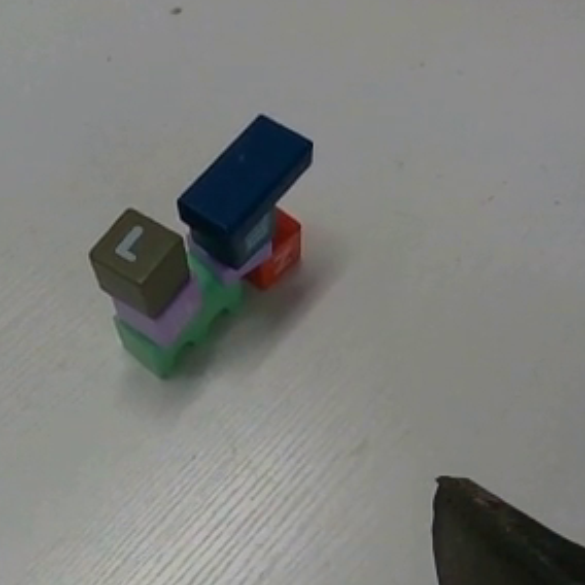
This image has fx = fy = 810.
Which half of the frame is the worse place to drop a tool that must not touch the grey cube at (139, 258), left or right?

Left

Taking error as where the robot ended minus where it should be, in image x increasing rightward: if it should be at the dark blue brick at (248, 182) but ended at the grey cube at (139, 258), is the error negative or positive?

Negative

